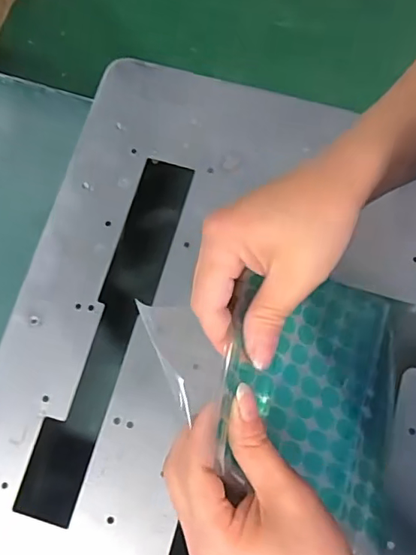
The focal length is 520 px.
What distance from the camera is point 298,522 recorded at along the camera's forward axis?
0.724 feet

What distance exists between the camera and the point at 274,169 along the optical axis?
447mm

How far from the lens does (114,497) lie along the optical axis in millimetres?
350

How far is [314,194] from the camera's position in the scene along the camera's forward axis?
25.3 cm

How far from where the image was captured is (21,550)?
0.334 m

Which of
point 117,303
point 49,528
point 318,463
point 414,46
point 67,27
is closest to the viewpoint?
point 318,463

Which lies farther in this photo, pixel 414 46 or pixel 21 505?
pixel 414 46

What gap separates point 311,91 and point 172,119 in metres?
1.551

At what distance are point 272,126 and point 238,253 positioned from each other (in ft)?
0.779

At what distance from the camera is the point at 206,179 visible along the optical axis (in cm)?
43.8

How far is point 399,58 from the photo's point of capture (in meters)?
1.860

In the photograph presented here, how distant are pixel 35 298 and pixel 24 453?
117mm

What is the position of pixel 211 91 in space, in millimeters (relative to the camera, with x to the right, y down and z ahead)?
(1, -156, 465)

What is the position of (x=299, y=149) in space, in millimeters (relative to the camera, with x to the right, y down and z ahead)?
(75, -104, 453)

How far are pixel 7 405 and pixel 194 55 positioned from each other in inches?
58.86

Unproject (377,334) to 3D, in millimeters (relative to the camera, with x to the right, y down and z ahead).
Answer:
(99, 35, 315)

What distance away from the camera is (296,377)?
0.919 feet

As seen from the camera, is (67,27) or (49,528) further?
(67,27)

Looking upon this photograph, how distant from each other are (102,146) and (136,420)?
0.230 metres

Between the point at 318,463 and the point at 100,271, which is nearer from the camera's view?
the point at 318,463

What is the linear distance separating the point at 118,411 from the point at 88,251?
129mm

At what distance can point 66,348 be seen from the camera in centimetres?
38.4

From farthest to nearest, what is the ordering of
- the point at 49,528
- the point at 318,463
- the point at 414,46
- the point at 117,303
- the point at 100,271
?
1. the point at 414,46
2. the point at 117,303
3. the point at 100,271
4. the point at 49,528
5. the point at 318,463
